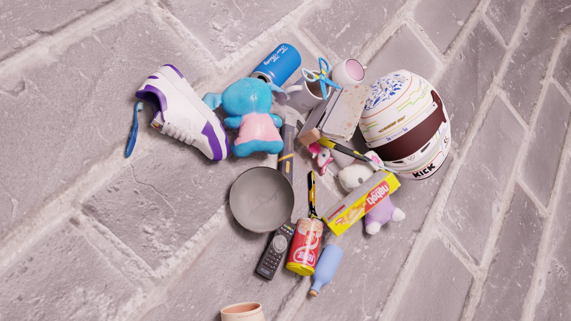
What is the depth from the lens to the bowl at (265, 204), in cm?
93.7
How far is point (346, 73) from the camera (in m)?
1.183
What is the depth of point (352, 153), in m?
1.062
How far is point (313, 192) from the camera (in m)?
1.038
